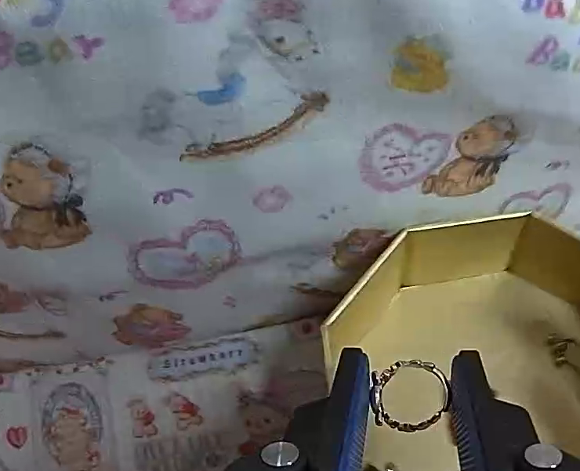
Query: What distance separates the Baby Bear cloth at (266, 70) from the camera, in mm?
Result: Maybe 107 millimeters.
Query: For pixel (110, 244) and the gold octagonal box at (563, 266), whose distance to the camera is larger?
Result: Probably the gold octagonal box at (563, 266).
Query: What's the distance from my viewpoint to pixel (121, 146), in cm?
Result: That's 11.4 centimeters.
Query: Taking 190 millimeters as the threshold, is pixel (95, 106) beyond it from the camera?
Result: No.
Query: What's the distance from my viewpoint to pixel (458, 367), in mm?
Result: 108 millimeters from the camera.
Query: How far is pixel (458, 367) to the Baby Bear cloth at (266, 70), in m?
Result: Somewhere around 0.084 meters.
